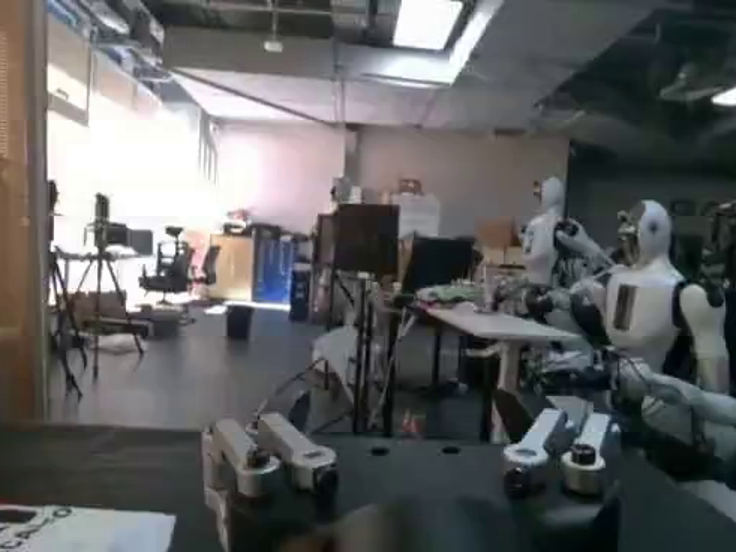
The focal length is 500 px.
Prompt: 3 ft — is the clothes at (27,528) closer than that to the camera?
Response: Yep.

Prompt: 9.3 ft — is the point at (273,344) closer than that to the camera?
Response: Nope.

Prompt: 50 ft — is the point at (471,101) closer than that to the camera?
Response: Yep.

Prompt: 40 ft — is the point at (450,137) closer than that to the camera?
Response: Yep.

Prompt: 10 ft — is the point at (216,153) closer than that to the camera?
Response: Nope.

